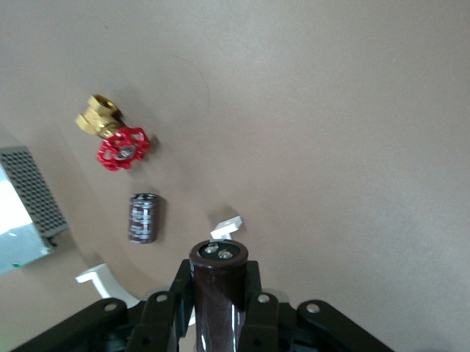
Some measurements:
<question>What is the real-world size of the dark brown cylindrical capacitor at [144, 207] at its longest in inches?</question>
<answer>2.0 inches</answer>
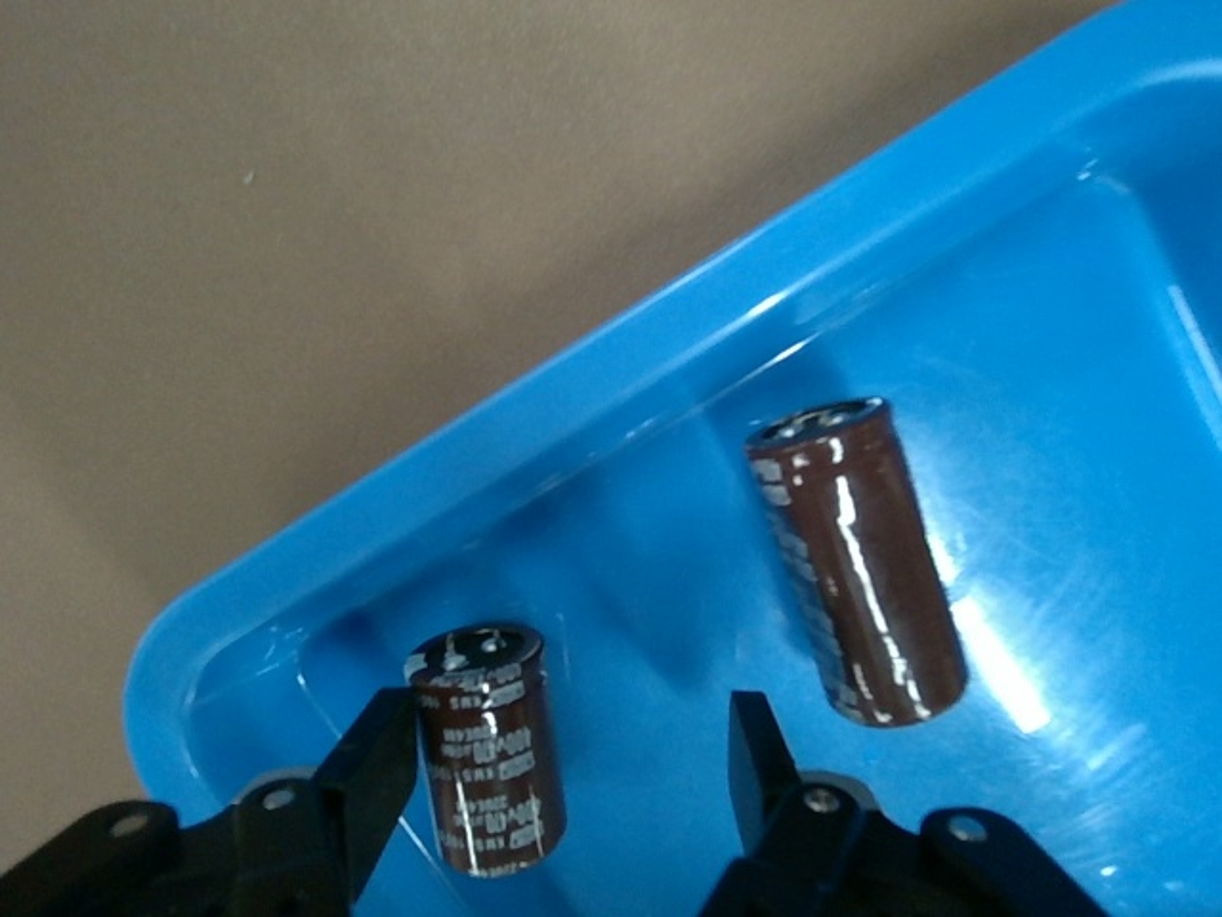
<question>What is the real-world size of the dark brown capacitor at [829, 467] at its longest in inches?</question>
<answer>2.6 inches</answer>
